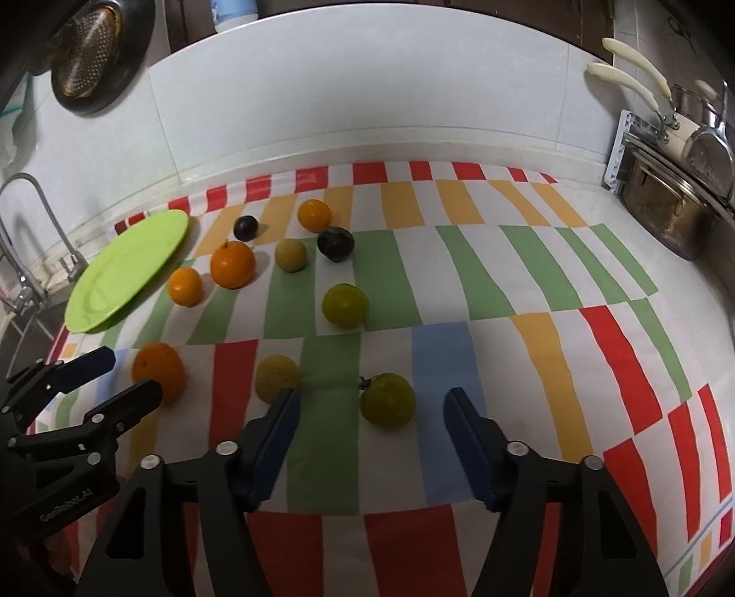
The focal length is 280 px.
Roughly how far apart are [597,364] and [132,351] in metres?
0.368

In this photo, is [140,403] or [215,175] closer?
[140,403]

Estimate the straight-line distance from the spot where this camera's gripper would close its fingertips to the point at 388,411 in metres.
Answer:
0.011

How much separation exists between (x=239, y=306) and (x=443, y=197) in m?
0.239

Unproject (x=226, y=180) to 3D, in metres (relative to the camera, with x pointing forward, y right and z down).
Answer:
(0.321, -0.199, -0.187)

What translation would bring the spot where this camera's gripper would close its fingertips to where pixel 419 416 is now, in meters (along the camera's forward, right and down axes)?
(0.014, 0.024, 0.017)

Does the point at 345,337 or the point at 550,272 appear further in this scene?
the point at 550,272

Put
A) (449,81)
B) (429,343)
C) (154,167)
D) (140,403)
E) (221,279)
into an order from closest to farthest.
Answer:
1. (140,403)
2. (429,343)
3. (221,279)
4. (449,81)
5. (154,167)

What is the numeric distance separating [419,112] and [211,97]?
0.897 feet

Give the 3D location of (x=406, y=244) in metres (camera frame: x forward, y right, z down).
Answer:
(0.237, 0.030, -0.061)

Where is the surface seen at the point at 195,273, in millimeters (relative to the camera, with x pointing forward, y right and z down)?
(202, -147, -35)

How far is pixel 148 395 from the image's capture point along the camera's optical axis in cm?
11.4

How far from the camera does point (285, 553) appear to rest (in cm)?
9.7

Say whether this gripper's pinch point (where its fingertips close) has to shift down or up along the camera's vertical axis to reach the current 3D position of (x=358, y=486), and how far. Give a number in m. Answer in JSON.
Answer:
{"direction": "down", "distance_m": 0.047}

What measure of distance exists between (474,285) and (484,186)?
188 millimetres

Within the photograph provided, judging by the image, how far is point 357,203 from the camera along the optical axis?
29.0 centimetres

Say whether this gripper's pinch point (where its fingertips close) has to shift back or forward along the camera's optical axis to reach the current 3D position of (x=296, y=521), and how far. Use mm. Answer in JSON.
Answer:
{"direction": "back", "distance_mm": 21}

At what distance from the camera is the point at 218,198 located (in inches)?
12.84

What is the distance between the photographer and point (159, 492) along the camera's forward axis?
47mm

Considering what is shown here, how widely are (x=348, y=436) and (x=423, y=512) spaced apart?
0.183 feet

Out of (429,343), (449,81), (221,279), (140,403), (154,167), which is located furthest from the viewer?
(154,167)

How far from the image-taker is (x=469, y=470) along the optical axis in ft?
0.261

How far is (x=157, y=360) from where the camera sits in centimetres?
13.7

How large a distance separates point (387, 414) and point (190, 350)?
151 mm

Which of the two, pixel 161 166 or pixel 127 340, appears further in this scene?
pixel 161 166

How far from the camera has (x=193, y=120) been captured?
25.4cm

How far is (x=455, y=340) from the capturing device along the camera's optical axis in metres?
0.172
